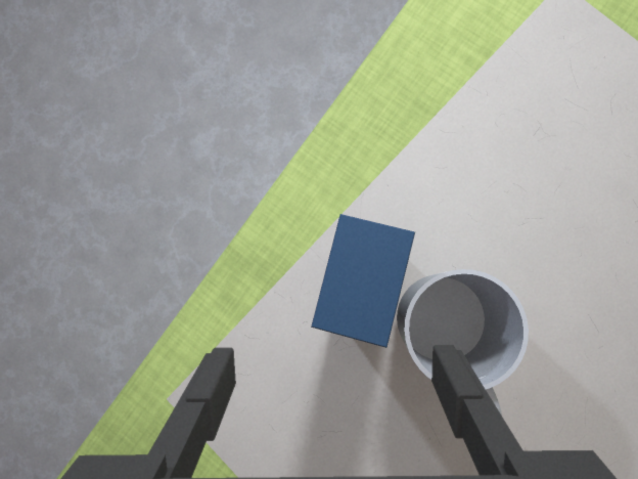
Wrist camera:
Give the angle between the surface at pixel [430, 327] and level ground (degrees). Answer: 0
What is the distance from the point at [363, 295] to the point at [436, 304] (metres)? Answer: 0.165
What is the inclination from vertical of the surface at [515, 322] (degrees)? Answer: 0
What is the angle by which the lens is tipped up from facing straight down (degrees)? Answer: 9
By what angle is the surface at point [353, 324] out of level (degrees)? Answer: 0
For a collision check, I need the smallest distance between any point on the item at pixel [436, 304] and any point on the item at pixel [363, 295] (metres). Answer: 0.009
